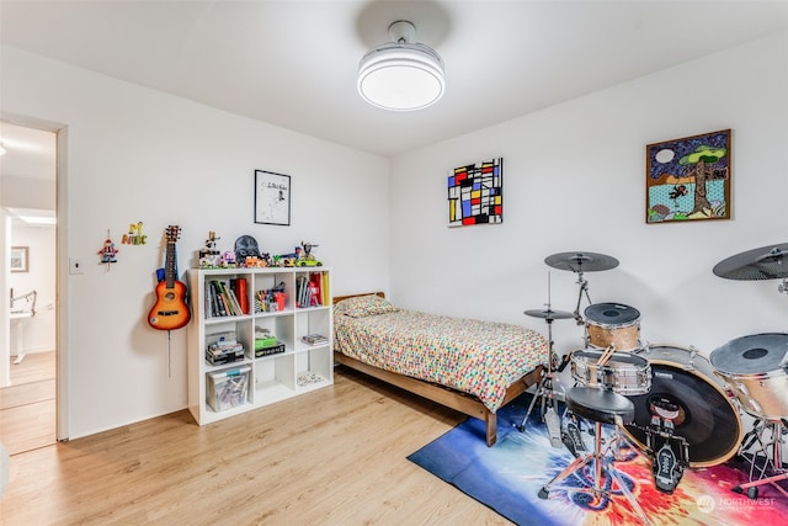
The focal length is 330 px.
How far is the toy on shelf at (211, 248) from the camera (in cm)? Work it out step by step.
Opposite edges: (210, 230), (210, 267)
Real size ≈ 30.2 cm
Size in pixels = 267 - 230 = 37 px
Depth = focal length * real size / size in pixels = 330 * 30.2 / 37 = 269.4 cm
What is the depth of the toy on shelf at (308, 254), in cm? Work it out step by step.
Opposite edges: (295, 262), (322, 262)
Real size ≈ 26.5 cm
Size in pixels = 322 - 295 = 27 px
Depth = focal length * real size / size in pixels = 330 * 26.5 / 27 = 323.9 cm
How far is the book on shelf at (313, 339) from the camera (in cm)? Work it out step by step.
Opposite edges: (301, 341), (328, 338)
Real size ≈ 26.7 cm
Size in pixels = sqrt((328 - 301)^2 + (341 - 338)^2) = 27 px
Depth = focal length * real size / size in pixels = 330 * 26.7 / 27 = 326.3 cm
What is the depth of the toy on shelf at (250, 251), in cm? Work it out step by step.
Opposite edges: (240, 235), (252, 264)
Real size ≈ 28.2 cm
Size in pixels = sqrt((252 - 240)^2 + (264 - 235)^2) = 31 px
Depth = focal length * real size / size in pixels = 330 * 28.2 / 31 = 300.2 cm
